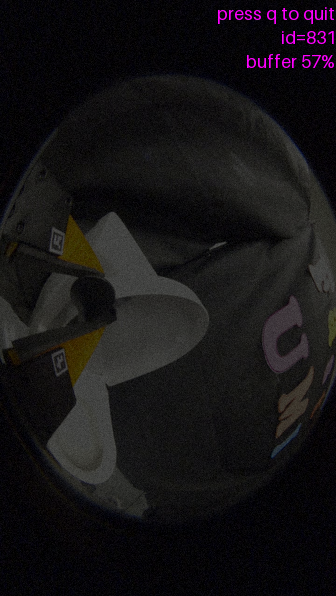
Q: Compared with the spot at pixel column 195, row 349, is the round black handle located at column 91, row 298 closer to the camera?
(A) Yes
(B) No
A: A
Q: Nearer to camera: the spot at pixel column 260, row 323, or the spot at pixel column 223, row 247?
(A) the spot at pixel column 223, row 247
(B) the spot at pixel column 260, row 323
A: B
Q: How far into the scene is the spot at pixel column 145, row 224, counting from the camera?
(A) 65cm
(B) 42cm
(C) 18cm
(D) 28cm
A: B
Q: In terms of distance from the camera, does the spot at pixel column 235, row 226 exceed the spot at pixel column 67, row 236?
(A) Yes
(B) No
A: A
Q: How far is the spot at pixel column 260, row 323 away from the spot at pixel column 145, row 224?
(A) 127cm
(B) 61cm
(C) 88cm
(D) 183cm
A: B
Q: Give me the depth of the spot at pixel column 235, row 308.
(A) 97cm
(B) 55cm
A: B
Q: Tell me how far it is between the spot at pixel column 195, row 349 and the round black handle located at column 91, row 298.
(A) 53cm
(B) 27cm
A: A
